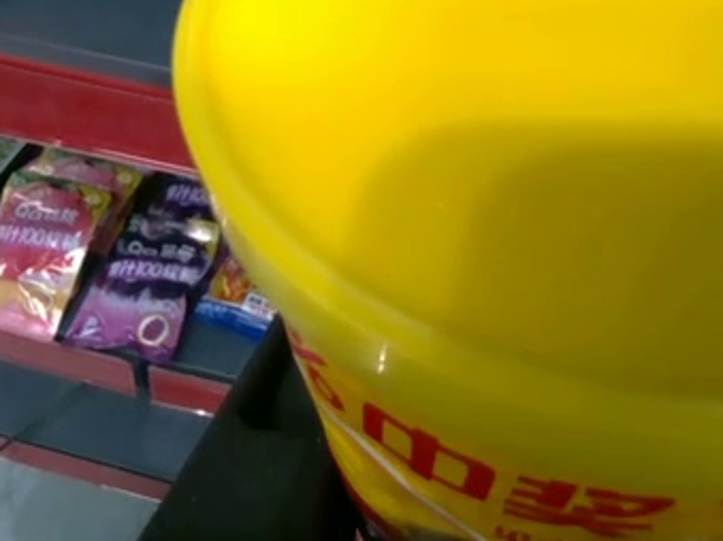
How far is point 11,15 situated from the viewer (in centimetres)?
35.9

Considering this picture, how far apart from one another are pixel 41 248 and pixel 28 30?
1.516 feet

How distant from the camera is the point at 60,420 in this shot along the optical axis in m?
1.116

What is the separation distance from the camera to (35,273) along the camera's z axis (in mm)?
767

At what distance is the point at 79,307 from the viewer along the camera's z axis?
751 millimetres

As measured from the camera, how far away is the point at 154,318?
0.728 m

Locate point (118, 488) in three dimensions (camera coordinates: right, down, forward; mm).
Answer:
(-354, 325, 1113)

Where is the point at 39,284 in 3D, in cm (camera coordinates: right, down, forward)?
(-32.0, 1.4, 76.3)

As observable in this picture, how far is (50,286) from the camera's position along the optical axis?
76.1 cm

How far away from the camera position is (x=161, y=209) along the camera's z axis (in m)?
0.794

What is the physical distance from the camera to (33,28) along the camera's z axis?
35.2cm

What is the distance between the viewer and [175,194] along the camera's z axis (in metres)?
0.802

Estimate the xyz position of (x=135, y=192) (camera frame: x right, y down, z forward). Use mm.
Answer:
(-241, -84, 802)
